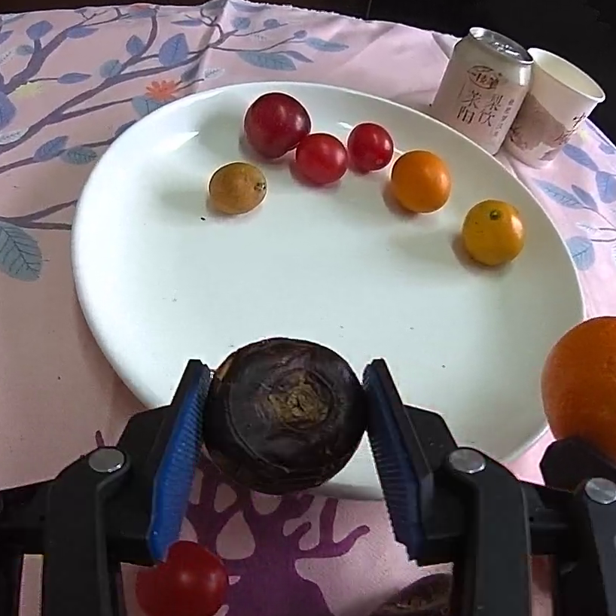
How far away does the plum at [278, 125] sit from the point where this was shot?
About 257 millimetres.

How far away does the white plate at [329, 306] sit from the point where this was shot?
About 216 millimetres.

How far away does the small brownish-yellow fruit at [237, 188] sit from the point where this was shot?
About 228 millimetres.

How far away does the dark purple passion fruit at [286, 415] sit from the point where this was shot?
About 104 millimetres.

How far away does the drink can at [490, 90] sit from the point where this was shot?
About 293 millimetres.

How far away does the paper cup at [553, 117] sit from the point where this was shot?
About 305 millimetres.

